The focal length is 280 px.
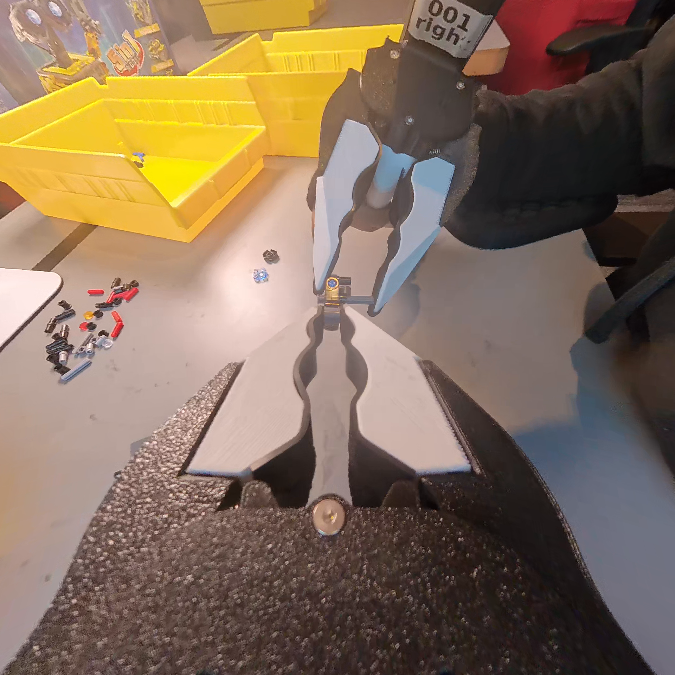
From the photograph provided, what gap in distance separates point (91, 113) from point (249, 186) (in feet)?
0.918

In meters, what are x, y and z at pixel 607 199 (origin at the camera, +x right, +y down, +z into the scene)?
(0.269, -0.138, 0.283)

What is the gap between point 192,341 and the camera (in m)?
0.256

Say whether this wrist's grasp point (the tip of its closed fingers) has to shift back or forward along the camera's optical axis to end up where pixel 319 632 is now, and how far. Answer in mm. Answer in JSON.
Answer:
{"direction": "back", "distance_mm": 113}

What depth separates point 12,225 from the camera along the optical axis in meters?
0.405

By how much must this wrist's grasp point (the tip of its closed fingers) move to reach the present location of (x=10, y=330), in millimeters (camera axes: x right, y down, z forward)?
(-322, 8, 126)

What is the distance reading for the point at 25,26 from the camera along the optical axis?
0.366 m

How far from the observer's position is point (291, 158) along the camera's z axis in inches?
17.38

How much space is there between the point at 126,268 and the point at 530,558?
407 mm

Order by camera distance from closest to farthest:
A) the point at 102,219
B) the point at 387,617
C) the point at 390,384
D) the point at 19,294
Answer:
the point at 387,617 → the point at 390,384 → the point at 19,294 → the point at 102,219

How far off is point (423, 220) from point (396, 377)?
11.2cm

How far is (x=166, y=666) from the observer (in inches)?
1.45

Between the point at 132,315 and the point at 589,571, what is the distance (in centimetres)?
38.5

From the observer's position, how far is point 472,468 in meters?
0.065

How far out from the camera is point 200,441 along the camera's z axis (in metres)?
0.070

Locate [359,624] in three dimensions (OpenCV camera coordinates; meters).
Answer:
(0.003, 0.041, 0.040)

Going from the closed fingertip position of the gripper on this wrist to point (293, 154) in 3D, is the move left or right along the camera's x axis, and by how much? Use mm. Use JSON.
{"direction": "left", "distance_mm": 67}

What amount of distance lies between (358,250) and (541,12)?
865mm

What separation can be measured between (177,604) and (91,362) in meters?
0.287

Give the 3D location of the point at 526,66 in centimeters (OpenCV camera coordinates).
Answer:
(47.6, -68.1, 71.1)

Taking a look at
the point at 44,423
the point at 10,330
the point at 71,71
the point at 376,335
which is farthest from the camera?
the point at 71,71

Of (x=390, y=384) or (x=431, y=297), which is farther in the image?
(x=431, y=297)

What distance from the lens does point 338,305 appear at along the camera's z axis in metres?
0.144

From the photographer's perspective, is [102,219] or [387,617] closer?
[387,617]

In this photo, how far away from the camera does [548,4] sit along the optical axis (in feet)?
2.101

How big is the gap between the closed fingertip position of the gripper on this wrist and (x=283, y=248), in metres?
0.196

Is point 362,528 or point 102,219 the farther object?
point 102,219
